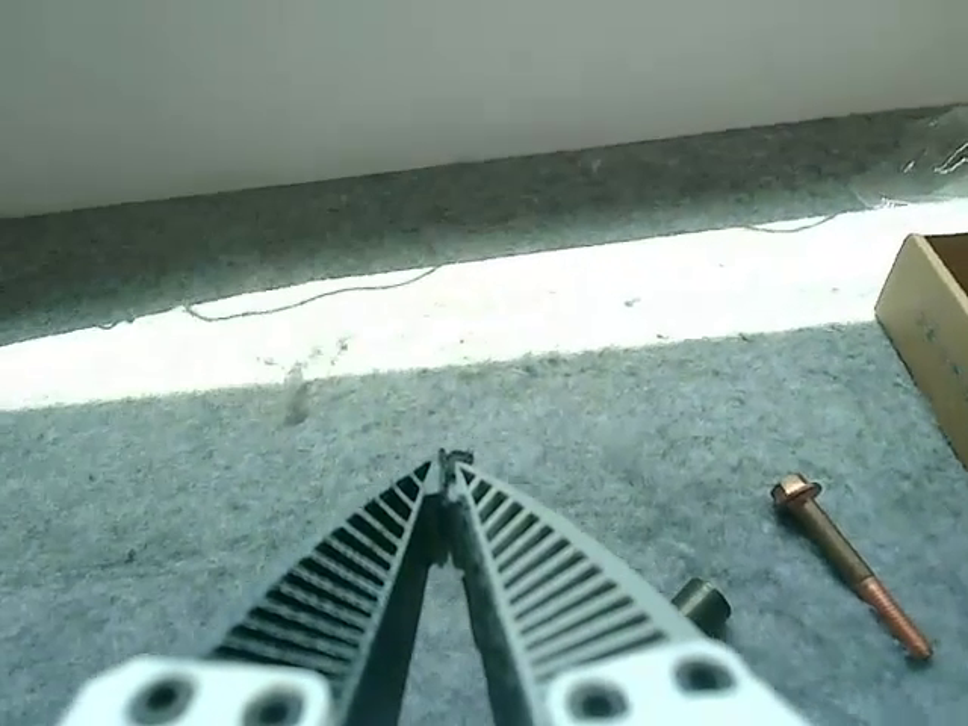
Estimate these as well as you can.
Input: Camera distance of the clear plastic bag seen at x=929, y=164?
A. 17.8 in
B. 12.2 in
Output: A.
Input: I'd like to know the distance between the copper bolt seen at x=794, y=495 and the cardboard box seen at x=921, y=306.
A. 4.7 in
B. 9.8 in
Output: A.
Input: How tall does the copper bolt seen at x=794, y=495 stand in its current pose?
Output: 0.6 in
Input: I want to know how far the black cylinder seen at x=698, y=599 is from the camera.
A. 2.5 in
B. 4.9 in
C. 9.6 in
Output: C.
